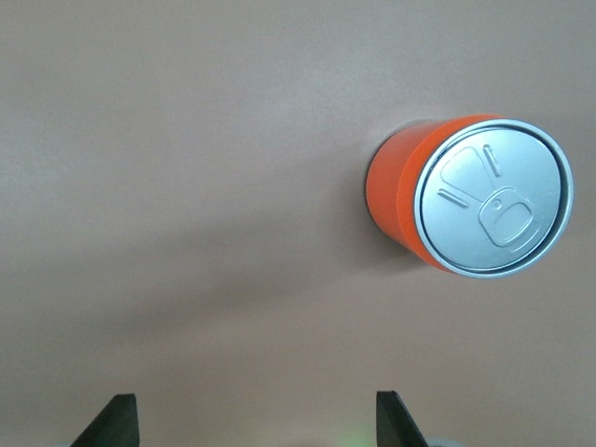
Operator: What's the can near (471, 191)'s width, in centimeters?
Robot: 16.2cm, roughly.
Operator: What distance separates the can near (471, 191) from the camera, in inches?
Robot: Its depth is about 16.2in.
